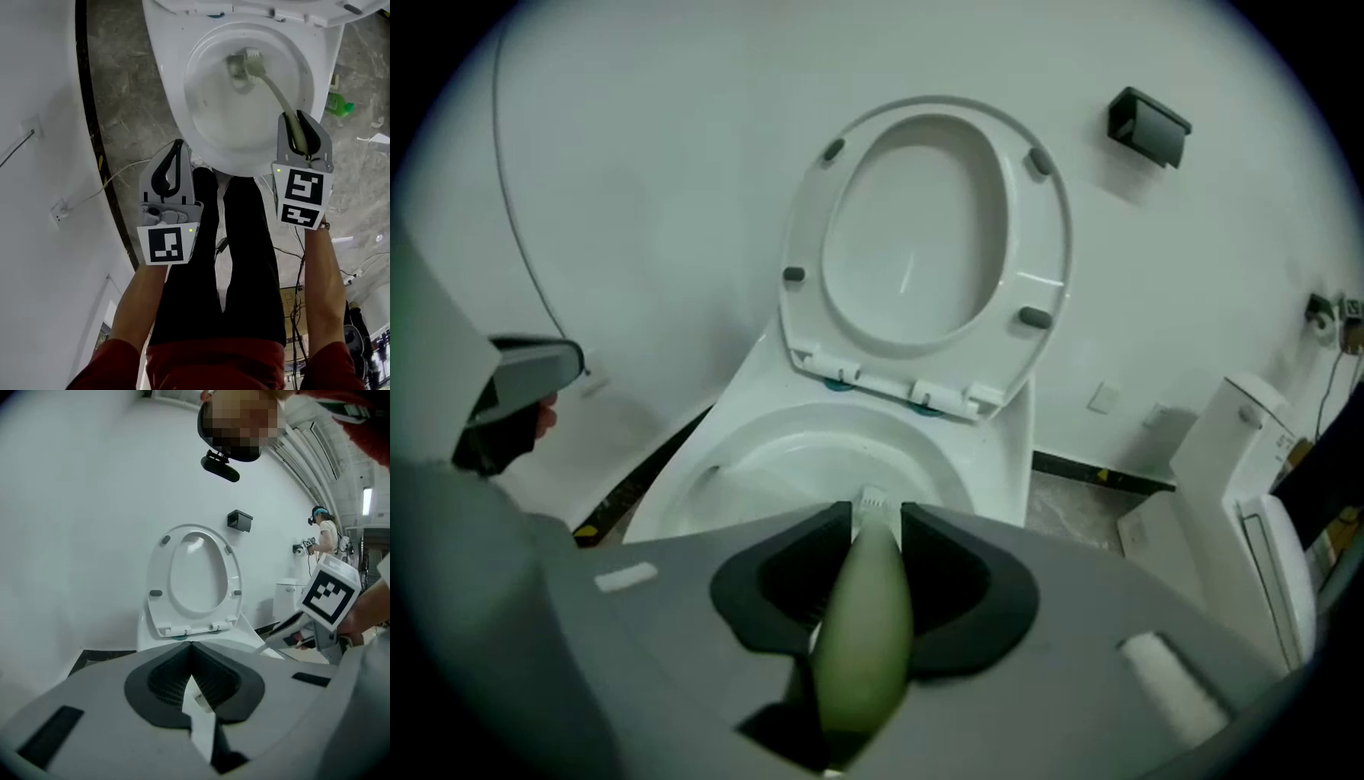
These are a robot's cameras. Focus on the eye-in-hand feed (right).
Looking at this photo, what's the depth of point (759, 384)?
approximately 0.329 meters
distance camera point (782, 320)
approximately 0.336 meters
Give me the depth of point (822, 271).
approximately 0.279 meters
How far away from the viewer does point (997, 453) sit?
approximately 0.258 meters
How far away from the viewer does point (925, 426) sit?
approximately 0.297 meters
Depth estimate for point (679, 468), please.
approximately 0.206 meters
Estimate depth: point (938, 245).
approximately 0.251 meters
Any idea how far point (679, 468) is from point (997, 453)?
approximately 0.378 meters
